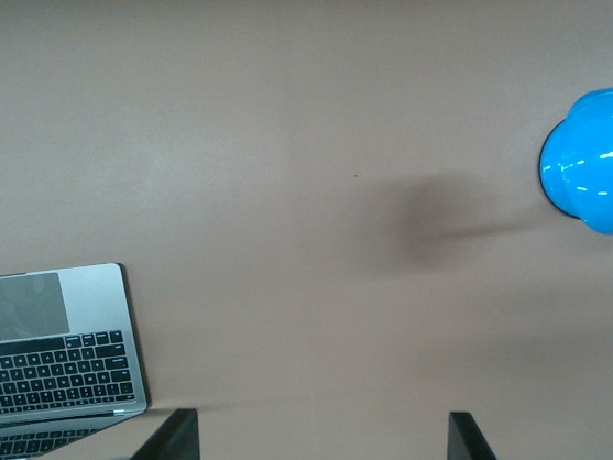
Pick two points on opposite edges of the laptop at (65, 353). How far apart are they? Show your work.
Actual size ≈ 23.3 cm
Opposite edges: (56, 270), (75, 440)
Size in the image = √((75 - 56)² + (440 - 270)²) = 171 px
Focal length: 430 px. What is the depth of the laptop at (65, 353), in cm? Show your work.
Depth = focal length × actual size / size in the image = 430 × 23.3 / 171 = 58.6 cm
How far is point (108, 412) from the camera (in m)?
0.594
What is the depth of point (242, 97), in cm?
54.5
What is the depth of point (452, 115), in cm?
54.8
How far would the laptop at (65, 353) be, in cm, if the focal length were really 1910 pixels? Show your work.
Depth = focal length × actual size / size in the image = 1910 × 23.3 / 171 = 260.3 cm
